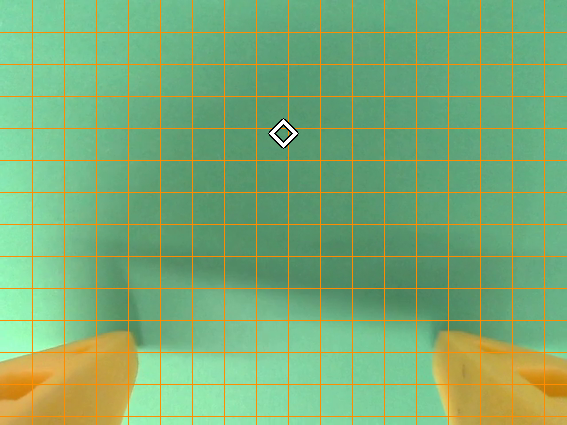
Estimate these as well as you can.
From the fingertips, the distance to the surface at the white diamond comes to 0.056 meters.
